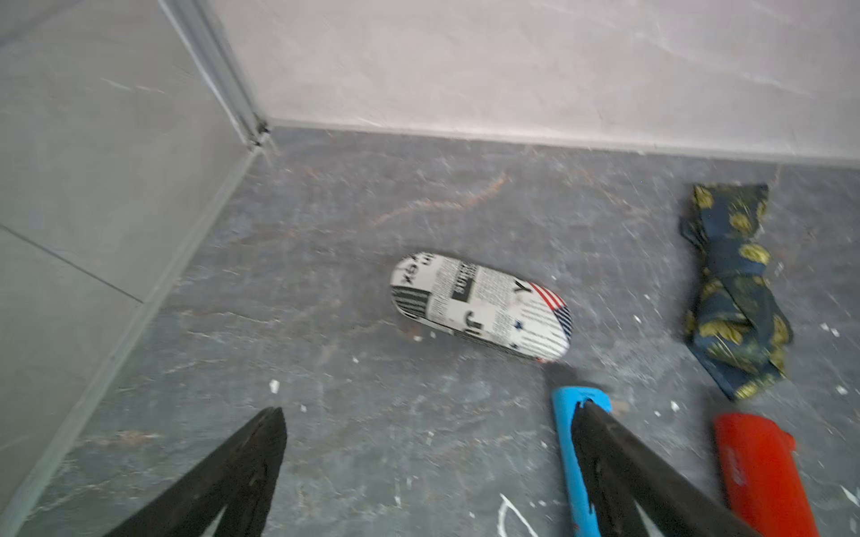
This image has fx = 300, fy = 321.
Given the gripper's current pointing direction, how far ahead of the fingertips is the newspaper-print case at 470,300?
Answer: The newspaper-print case at 470,300 is 6 inches ahead.
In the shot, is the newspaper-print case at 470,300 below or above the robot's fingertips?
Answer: The newspaper-print case at 470,300 appears above the robot's fingertips in the shot.
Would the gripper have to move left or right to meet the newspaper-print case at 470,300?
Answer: Right, judging by the image.
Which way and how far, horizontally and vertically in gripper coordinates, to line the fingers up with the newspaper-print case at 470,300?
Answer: It's 1 inch to the right and 2 inches down.
